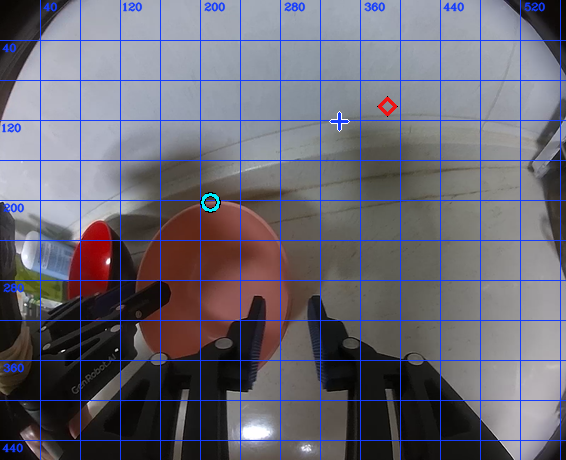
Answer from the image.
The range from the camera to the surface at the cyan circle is 14.6 centimetres.
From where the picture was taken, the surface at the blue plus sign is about 13.9 centimetres away.
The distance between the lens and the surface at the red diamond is 12.3 centimetres.
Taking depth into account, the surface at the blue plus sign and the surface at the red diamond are 4.0 centimetres apart.
